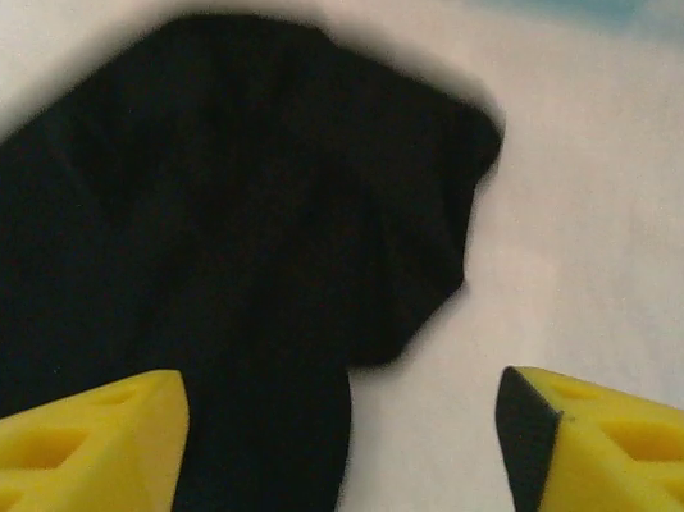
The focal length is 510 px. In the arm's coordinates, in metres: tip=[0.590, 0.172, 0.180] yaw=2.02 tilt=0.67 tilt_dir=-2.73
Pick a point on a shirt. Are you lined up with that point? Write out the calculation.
Shirt: pixel (211, 218)
Spot straight below the gripper: (332, 348)
Error right in the image ~ -0.056 m
Error up in the image ~ 0.060 m
Image right, in the arm's axes = (cos(yaw), sin(yaw)) = (cos(2.02), sin(2.02)) = (-0.434, 0.901)
Image up, in the arm's axes = (-sin(yaw), cos(yaw)) = (-0.901, -0.434)
Move = error right * image right + error up * image up = -0.056 * (-0.434, 0.901) + 0.060 * (-0.901, -0.434) = (-0.030, -0.076) m
New position = tip + move = (0.590, 0.172) + (-0.030, -0.076) = (0.560, 0.096) m
Length of the move = sqrt((-0.030)**2 + (-0.076)**2) = 0.082 m
Lined up (within 0.02 m)? 0.082 >= 0.02, so no
